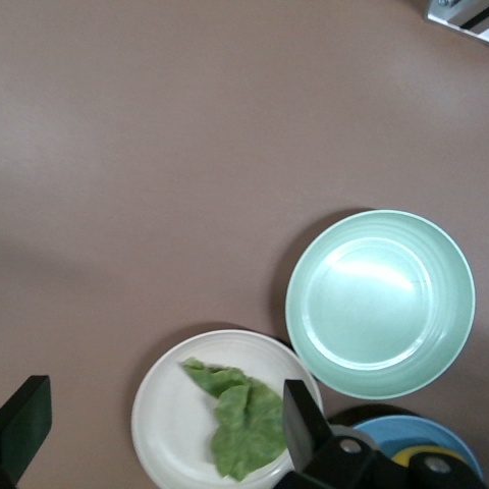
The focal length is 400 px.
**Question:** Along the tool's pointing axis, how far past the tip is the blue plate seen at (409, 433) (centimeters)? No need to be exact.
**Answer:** approx. 24 centimeters

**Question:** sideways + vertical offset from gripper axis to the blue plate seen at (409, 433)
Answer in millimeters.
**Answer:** right by 242 millimeters; down by 158 millimeters

